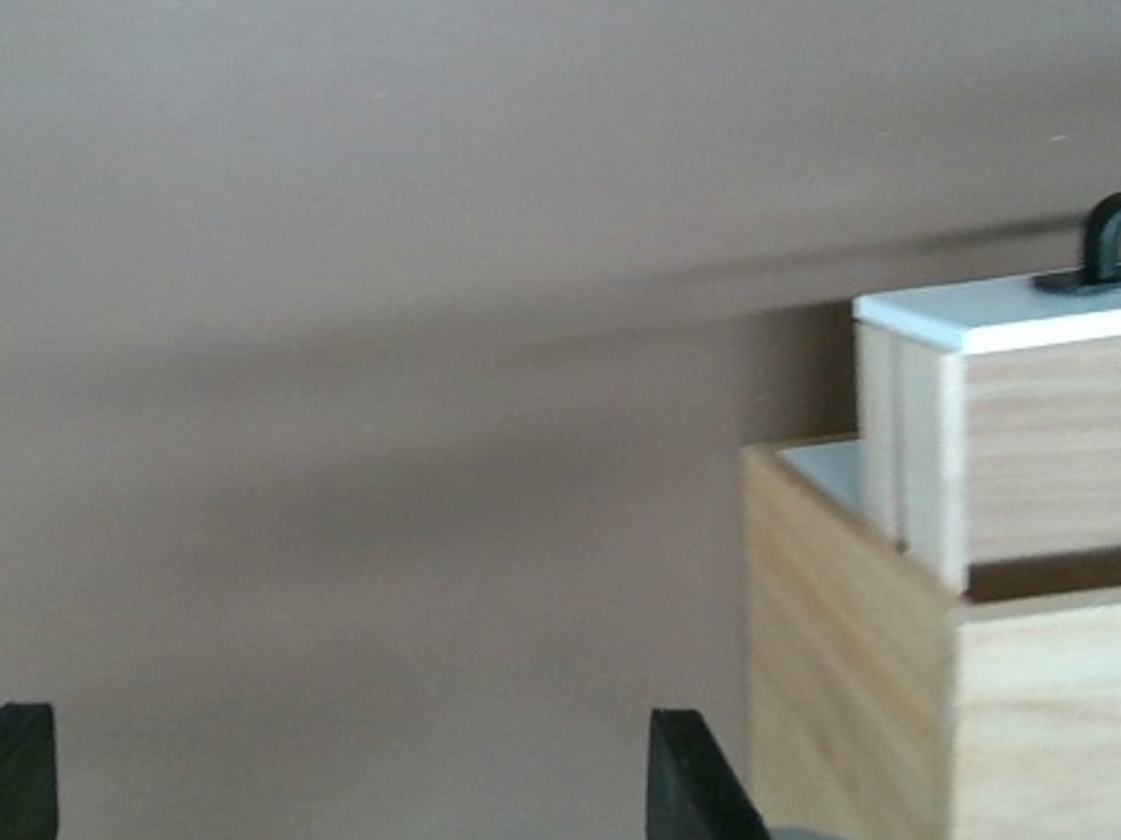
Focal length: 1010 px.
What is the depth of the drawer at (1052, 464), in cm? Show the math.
True size ≈ 10.5 cm
Opposite edges: (1048, 291), (1055, 559)
Size in pixels = sqrt((1055 - 1048)^2 + (559 - 291)^2) = 268 px
Distance from the camera = focal length * true size / size in pixels = 1010 * 10.5 / 268 = 39.6 cm
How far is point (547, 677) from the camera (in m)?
0.575
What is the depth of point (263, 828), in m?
0.586
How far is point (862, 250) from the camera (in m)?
0.528
